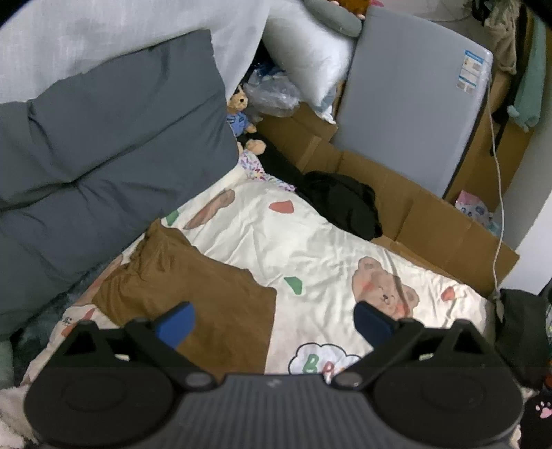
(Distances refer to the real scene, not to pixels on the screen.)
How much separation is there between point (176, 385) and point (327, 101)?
0.871 metres

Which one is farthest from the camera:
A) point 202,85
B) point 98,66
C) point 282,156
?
point 282,156

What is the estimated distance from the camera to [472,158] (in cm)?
76.0

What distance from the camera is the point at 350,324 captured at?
0.527 metres

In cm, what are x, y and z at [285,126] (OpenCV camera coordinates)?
(4.4, -42.8, 86.1)

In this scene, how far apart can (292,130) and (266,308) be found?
65.0 cm

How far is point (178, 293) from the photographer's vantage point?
0.487 m

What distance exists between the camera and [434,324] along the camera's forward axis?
0.552 metres

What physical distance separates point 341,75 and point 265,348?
0.833 metres

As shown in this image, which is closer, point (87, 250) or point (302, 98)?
point (87, 250)

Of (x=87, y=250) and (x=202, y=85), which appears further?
(x=202, y=85)

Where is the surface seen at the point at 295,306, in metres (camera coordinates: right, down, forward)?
(0.046, 0.138, 0.540)

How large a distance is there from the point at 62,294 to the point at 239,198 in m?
0.533

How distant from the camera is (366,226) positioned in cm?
78.8

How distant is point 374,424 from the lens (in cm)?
4.0

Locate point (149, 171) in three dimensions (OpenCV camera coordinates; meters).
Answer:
(-0.275, -0.159, 0.497)

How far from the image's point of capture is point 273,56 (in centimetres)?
75.0

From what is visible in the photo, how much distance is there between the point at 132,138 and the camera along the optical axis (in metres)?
0.428

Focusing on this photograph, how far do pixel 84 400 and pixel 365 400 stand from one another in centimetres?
6.9

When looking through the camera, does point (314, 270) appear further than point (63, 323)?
Yes

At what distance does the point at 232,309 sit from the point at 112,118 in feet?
1.484

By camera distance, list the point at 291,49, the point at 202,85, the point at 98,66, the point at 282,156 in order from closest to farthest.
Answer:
1. the point at 98,66
2. the point at 202,85
3. the point at 291,49
4. the point at 282,156

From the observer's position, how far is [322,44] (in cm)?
61.6
